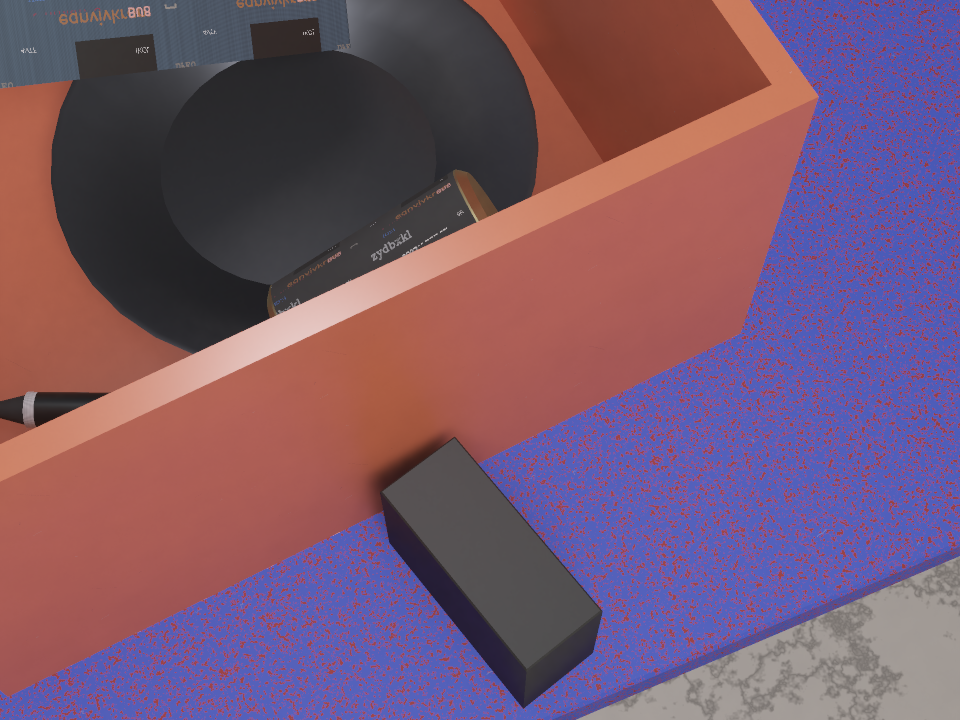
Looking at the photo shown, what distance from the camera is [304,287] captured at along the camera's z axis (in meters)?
0.747

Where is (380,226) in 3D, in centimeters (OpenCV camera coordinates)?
(-4.5, -6.1, 74.8)

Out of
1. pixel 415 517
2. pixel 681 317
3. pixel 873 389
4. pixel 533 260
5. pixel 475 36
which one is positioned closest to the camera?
pixel 533 260

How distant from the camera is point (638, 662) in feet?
2.539

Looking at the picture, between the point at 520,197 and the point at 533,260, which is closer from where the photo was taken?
the point at 533,260

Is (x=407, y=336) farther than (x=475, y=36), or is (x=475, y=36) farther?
(x=475, y=36)

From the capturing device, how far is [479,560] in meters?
0.716

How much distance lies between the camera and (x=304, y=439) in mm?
681

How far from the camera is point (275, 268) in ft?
2.793

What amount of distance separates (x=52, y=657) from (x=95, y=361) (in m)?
0.158

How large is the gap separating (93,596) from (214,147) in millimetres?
274

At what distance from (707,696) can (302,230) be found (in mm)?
866

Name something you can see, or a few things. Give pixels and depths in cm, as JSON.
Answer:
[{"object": "box", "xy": [490, 571], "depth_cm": 71.4}]

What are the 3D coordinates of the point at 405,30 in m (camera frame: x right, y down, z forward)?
(-0.041, -0.181, 0.902)

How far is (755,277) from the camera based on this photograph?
782 millimetres

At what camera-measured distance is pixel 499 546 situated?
2.356 ft

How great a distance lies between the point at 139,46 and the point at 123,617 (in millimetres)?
268

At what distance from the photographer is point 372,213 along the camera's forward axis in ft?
2.835
